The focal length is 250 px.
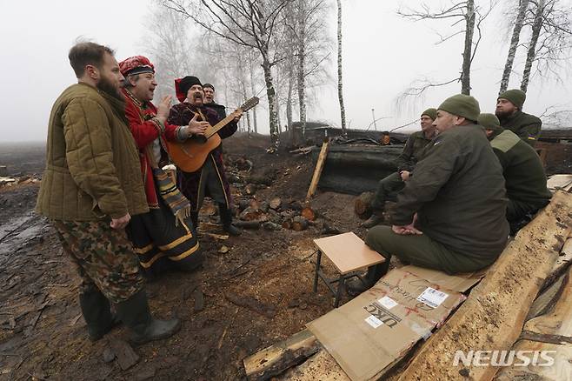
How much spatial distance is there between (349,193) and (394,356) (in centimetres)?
477

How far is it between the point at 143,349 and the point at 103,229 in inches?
43.9

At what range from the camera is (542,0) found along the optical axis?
302 inches

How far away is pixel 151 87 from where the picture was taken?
2.55 m

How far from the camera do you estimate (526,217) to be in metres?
2.98

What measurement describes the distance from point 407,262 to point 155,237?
257 centimetres

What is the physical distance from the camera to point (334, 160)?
6098 mm

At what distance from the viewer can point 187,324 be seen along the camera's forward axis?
7.66 ft

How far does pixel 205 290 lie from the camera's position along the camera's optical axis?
276 centimetres

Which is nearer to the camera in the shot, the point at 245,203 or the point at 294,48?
the point at 245,203

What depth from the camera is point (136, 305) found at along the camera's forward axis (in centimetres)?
204

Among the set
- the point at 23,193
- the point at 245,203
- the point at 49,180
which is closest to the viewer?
the point at 49,180

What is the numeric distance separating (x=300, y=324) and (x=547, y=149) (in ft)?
28.9

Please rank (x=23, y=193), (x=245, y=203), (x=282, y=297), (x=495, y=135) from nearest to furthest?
1. (x=282, y=297)
2. (x=495, y=135)
3. (x=245, y=203)
4. (x=23, y=193)

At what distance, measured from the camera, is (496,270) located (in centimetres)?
185

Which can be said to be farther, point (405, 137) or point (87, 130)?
point (405, 137)

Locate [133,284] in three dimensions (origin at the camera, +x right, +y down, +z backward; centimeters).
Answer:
(-123, 76, -199)

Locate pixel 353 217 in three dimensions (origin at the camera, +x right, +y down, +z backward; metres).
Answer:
(1.38, 0.56, -5.07)

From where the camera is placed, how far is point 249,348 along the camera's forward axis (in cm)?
208

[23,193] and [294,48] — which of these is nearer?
[23,193]

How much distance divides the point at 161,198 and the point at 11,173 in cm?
1208

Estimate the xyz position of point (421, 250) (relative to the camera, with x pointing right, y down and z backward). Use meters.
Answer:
(1.17, 0.51, -2.13)

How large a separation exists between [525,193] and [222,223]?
159 inches
